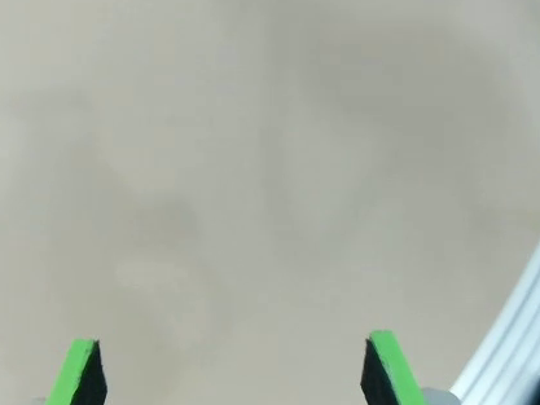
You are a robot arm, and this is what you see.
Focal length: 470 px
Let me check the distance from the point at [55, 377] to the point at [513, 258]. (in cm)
42.6
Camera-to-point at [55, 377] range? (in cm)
33.6
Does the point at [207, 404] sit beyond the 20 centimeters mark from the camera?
yes
